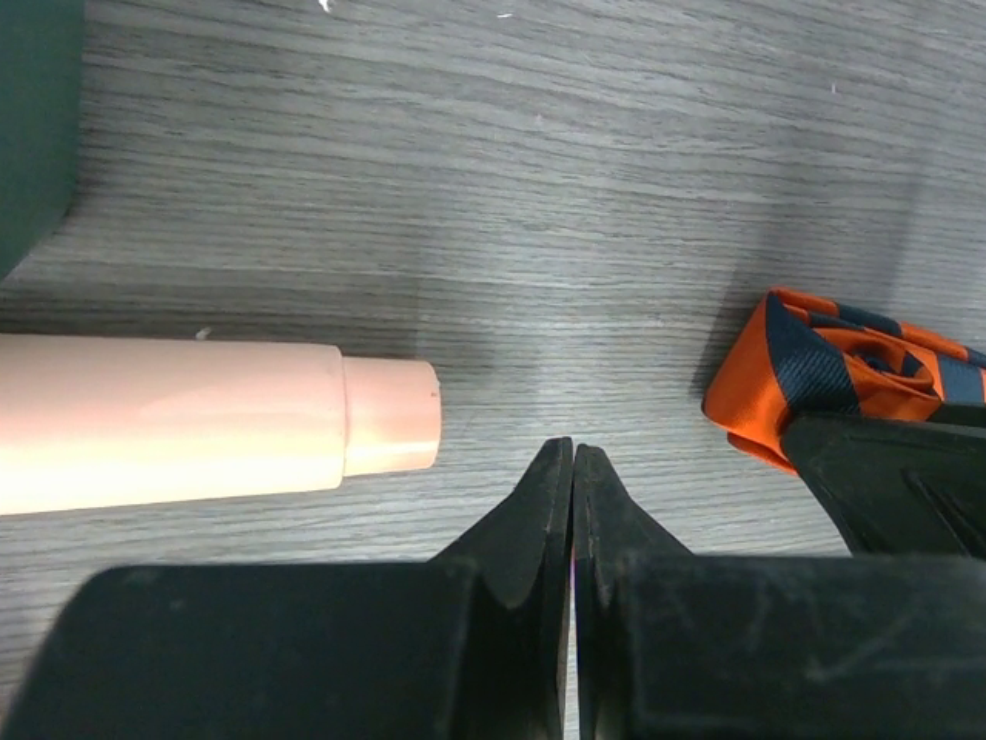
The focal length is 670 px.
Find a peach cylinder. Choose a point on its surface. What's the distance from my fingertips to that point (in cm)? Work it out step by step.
Where the fingertips would meet: at (566, 453), depth ≈ 14.9 cm
Peach cylinder: at (79, 423), depth ≈ 11.4 cm
Forward = object depth - fingertip depth = 11.4 - 14.9 = -3.5 cm
Right of the fingertips ≈ -8.4 cm
Down from the fingertips ≈ -0.9 cm
Straight-line distance = √(forward² + right² + down²) = √((-3.5)² + (-8.4)² + (-0.9)²) = 9.1 cm
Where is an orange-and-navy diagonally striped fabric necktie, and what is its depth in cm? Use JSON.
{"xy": [823, 355], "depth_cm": 17.6}
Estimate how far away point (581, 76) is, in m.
0.154
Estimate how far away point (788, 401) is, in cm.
17.9
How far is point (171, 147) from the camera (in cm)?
12.9
